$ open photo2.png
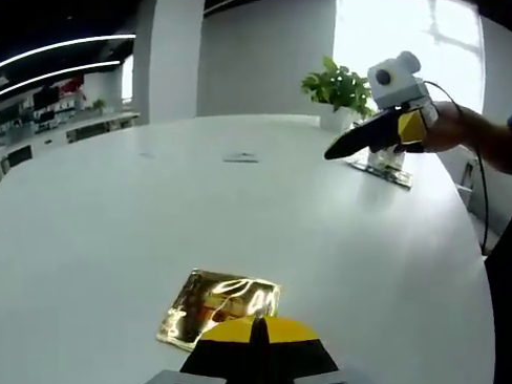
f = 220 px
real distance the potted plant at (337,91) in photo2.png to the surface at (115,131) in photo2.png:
98.9 cm.
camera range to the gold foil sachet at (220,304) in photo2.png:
12.5 cm.
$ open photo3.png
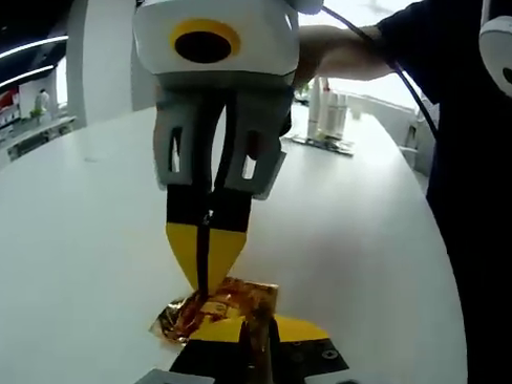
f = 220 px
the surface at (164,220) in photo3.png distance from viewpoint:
20.1 cm.
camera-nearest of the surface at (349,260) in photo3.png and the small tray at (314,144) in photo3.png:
The surface at (349,260) in photo3.png.
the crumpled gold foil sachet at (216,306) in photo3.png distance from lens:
12.1 cm.
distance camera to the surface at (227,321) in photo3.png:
9.6 cm.
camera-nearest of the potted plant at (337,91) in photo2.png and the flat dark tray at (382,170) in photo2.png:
The flat dark tray.
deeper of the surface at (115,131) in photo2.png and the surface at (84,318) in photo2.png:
The surface at (115,131) in photo2.png.
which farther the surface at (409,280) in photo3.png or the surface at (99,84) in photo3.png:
The surface at (99,84) in photo3.png.
